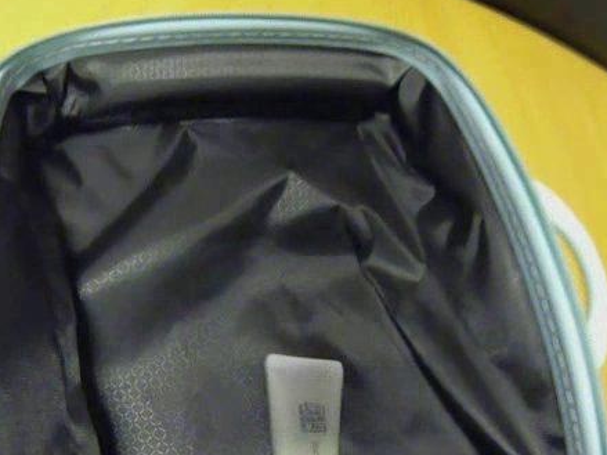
The distance between the lens and the surface at (441, 61) is 22.2 centimeters.
Checking the surface at (161, 42) against the surface at (372, 80), the one with less depth is the surface at (161, 42).
Looking at the surface at (143, 259) and the surface at (314, 443), the camera sits closer to the surface at (314, 443).
The surface at (210, 255) lies at roughly 20.2 centimeters from the camera.
The range from the camera to the surface at (115, 403) is 16.3 centimeters.
